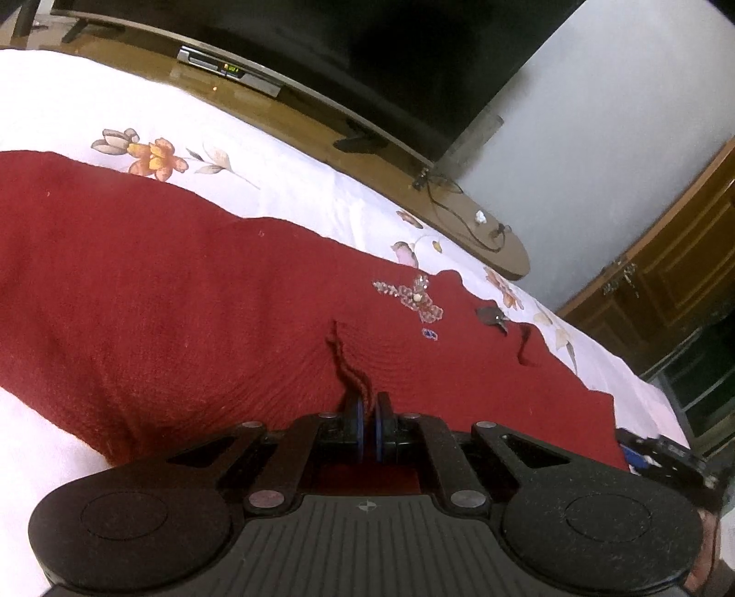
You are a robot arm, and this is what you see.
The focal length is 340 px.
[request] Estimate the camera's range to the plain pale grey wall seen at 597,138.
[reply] 0.893 m
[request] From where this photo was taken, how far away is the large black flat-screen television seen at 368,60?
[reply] 0.577 m
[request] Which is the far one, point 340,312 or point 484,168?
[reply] Point 484,168
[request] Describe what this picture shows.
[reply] A black two-fingered gripper is at a red piece of fabric with small decorations, lying on a white floral sheet, with a television, a wall and a wooden door in the background.
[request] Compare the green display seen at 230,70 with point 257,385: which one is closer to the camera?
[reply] Point 257,385
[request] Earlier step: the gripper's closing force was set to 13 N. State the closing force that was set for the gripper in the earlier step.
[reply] The gripper's closing force was set to 13 N.
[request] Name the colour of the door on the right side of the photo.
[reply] Brown
